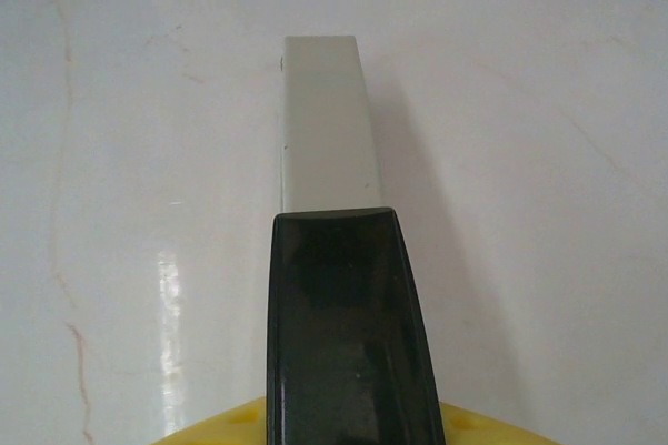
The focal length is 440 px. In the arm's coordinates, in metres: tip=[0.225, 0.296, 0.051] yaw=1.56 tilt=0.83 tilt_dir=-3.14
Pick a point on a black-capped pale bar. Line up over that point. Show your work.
Black-capped pale bar: pixel (346, 301)
Where the gripper would land: (359, 422)
Offset right in the image ≈ -0.002 m
Offset up in the image ≈ 0.020 m
Image right, in the arm's axes = (cos(yaw), sin(yaw)) = (cos(1.56), sin(1.56)) = (0.011, 1.000)
Image up, in the arm's axes = (-sin(yaw), cos(yaw)) = (-1.000, 0.011)
Move = offset right * image right + offset up * image up = -0.002 * (0.011, 1.000) + 0.020 * (-1.000, 0.011) = (-0.020, -0.002) m
New position = tip + move = (0.225, 0.296) + (-0.020, -0.002) = (0.205, 0.294) m
Length of the move = sqrt((-0.020)^2 + (-0.002)^2) = 0.02010 m
Lined up before moving (within 0.02 m)? 0.02010 >= 0.02, so no
